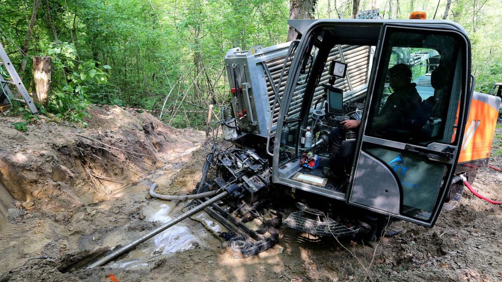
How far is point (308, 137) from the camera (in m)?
3.91
